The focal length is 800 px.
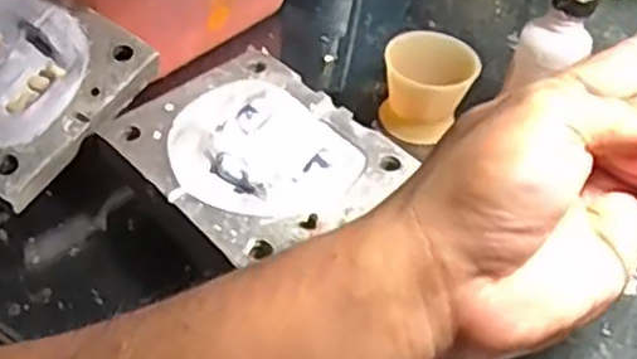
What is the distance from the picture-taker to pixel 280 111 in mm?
421

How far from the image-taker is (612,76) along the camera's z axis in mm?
306

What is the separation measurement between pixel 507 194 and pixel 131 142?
0.691 ft

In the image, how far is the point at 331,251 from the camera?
0.26 meters

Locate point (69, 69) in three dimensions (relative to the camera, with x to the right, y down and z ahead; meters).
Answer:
(-0.132, -0.058, 0.408)

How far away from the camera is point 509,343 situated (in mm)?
257

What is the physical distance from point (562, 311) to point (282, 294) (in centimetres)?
8.8

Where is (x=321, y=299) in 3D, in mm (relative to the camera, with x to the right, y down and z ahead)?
(0, 37, 250)

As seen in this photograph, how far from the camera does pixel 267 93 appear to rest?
426 millimetres

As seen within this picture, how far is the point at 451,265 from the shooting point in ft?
0.82

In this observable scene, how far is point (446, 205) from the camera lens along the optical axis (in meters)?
0.25

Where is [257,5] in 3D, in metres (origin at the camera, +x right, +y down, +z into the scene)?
(-0.041, -0.114, 0.515)

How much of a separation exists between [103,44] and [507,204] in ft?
0.83

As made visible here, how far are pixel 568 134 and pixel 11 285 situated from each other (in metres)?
0.26

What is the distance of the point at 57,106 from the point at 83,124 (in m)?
0.02

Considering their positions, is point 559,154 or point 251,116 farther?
point 251,116

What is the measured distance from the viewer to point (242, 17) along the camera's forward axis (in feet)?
1.66

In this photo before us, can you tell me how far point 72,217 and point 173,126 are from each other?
81mm

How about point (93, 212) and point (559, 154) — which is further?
point (93, 212)

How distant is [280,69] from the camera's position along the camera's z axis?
442mm
